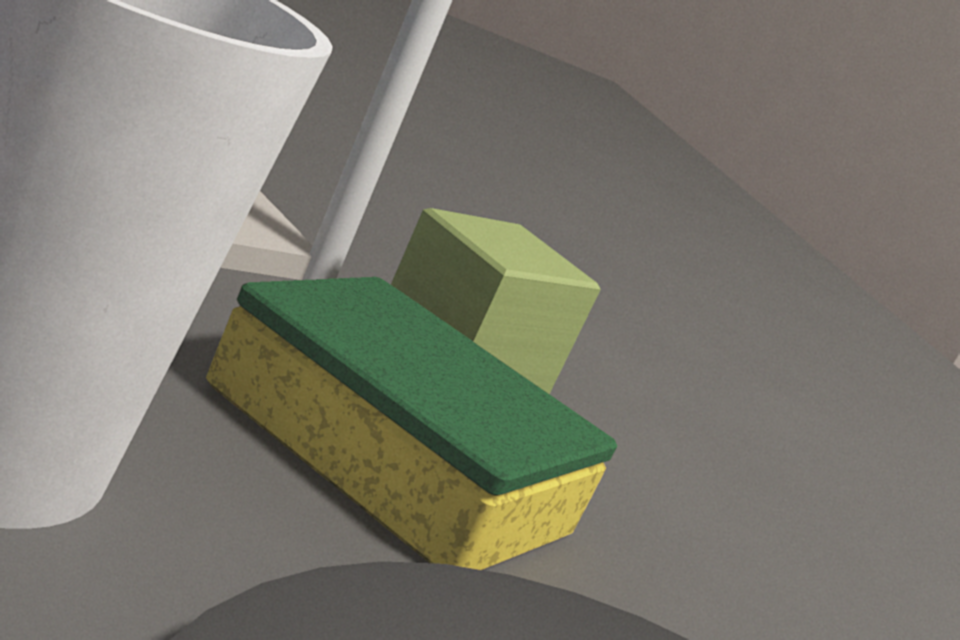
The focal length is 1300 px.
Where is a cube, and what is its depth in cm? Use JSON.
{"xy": [498, 289], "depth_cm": 38.6}
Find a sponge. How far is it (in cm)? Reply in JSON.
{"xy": [409, 418], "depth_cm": 30.2}
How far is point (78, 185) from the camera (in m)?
0.22
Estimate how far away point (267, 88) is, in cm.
22.3
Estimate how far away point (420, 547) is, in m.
0.30
